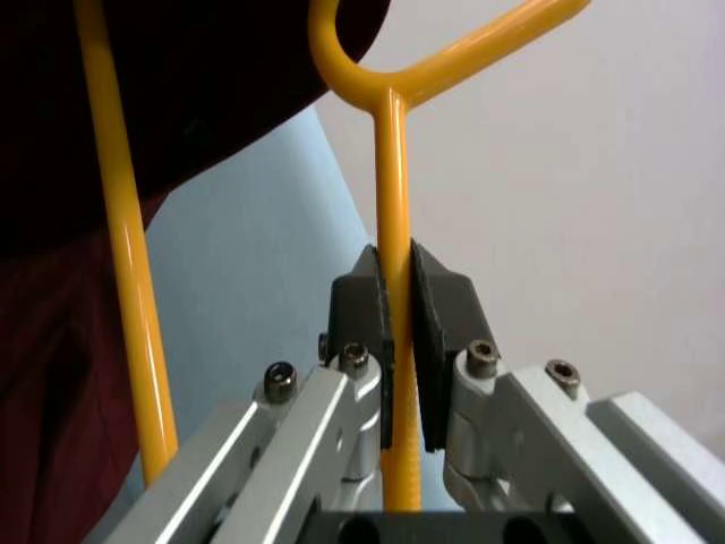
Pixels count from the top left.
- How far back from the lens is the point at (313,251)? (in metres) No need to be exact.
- 0.47 metres
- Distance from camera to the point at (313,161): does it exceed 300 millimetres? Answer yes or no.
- yes
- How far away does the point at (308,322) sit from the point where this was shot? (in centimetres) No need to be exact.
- 47 centimetres
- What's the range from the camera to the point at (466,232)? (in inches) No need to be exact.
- 22 inches
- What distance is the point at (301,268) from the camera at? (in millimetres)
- 471 millimetres
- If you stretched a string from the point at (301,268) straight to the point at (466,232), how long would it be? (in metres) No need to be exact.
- 0.25 metres
